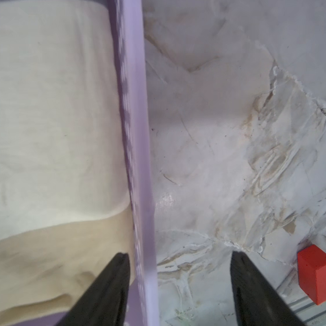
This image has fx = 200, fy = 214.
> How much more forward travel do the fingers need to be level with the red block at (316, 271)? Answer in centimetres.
8.8 centimetres
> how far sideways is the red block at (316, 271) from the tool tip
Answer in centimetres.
Right 16.0 centimetres
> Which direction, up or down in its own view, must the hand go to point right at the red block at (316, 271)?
Down
